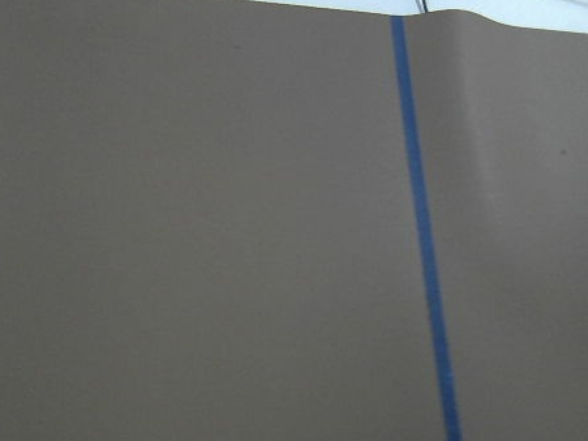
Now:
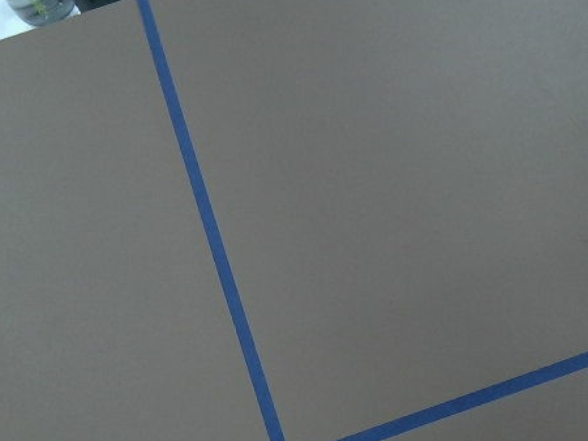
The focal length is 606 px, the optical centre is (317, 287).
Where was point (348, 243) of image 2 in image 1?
out of view
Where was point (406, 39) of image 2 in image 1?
[116, 134]
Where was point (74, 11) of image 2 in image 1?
out of view
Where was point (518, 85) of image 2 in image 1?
[219, 231]
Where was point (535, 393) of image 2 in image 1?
out of view
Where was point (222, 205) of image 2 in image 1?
out of view
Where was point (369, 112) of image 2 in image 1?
[29, 200]
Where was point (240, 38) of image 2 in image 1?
out of view
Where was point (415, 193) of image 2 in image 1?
[33, 316]
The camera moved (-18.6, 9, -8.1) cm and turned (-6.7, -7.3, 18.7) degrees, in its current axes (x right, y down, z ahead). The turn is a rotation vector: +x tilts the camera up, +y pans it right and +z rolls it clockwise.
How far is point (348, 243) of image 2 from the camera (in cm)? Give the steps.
Same point in image 1: out of view, so can't triangulate
Estimated depth: about 44.8 cm
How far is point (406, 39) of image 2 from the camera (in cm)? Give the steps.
Same point in image 1: (116, 134)
Lens distortion: small
Without the rotation = (116, 134) rotated by (6.7, 7.3, -18.7) degrees = (144, 125)
Shift in x = 144 - 406 = -262 px
Pixels from centre = 144 - 317 = -173 px
Depth = (focal length * move right - pixels from centre * move ahead) / shift = (606 * (-18.6) - (-173) * (-8.1)) / (-262) = (-11271.6 - 1401.3) / (-262) = -12672.9 / (-262) = 48.4 cm
